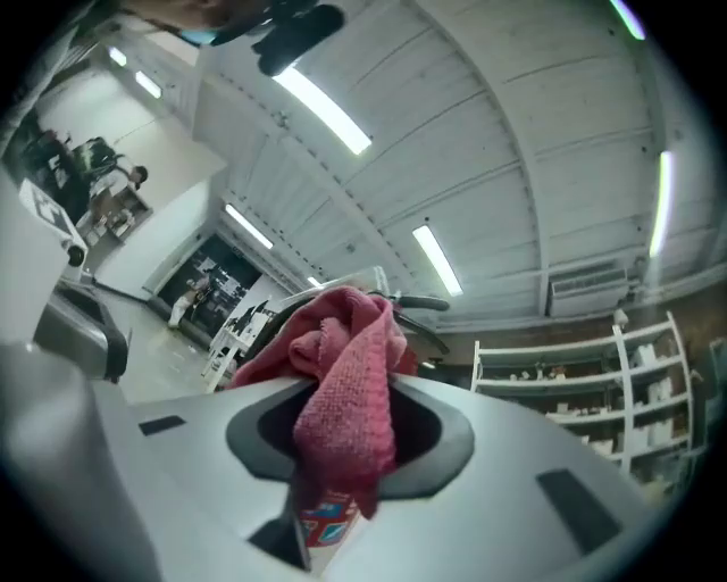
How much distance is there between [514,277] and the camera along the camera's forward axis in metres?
2.14

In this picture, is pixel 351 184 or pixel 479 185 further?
pixel 351 184

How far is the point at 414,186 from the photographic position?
1883 mm

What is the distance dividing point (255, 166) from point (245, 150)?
1.049ft

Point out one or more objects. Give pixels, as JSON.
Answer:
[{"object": "cloth", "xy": [348, 398]}]

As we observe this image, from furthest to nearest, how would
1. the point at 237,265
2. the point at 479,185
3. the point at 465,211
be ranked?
1. the point at 237,265
2. the point at 465,211
3. the point at 479,185

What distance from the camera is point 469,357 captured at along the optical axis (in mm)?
2828

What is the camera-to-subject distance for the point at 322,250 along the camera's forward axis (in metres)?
3.52

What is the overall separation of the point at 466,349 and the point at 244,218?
196.25 inches

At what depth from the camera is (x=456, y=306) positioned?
10.786ft

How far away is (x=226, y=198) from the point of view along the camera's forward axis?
115.43 inches

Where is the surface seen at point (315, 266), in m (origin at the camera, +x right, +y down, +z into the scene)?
(-1.115, -0.589, 4.070)

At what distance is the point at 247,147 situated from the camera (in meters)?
2.01

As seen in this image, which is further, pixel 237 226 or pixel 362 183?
pixel 237 226

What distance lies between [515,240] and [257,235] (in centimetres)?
436.4

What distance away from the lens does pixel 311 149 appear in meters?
1.87

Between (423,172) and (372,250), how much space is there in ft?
5.14

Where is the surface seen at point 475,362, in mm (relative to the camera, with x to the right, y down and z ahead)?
(1660, 1036, 2136)
